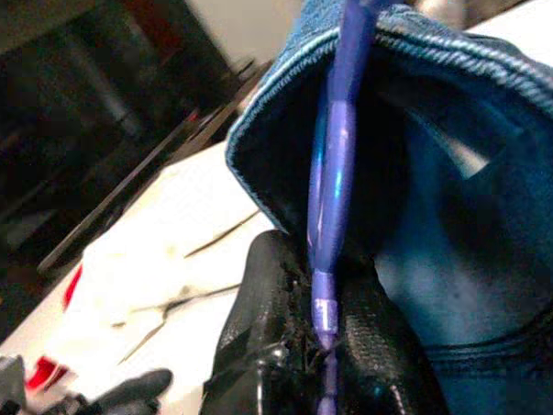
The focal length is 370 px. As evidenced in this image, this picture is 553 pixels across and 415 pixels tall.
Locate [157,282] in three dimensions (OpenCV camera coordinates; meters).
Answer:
(-0.162, 0.102, 0.500)

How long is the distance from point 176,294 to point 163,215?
18.1cm

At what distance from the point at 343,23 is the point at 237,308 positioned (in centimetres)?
5.0

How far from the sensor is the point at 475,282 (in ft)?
0.32

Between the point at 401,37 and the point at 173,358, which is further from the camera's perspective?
the point at 173,358

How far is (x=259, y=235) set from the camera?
0.08 m

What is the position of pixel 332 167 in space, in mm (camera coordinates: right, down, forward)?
(9, -7, 61)

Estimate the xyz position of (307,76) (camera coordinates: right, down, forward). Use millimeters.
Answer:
(6, -24, 67)

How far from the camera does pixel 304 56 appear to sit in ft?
0.21

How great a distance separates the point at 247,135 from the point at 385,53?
0.03 meters

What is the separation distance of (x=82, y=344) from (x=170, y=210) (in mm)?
231

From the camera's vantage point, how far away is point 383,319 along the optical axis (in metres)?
0.06

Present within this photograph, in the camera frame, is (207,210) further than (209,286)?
Yes

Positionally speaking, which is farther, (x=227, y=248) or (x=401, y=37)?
(x=227, y=248)

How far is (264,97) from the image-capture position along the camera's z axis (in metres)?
0.07

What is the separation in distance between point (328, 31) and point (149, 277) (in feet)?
1.64

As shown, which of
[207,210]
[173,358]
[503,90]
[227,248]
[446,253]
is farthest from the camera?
[207,210]

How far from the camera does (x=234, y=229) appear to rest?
0.51 metres

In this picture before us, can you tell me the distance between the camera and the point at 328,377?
2.40 inches

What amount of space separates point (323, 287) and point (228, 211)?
1.548ft

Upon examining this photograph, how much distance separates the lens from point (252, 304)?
6.3cm

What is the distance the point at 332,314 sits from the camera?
0.206ft

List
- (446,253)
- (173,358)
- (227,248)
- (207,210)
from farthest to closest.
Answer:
(207,210) → (227,248) → (173,358) → (446,253)
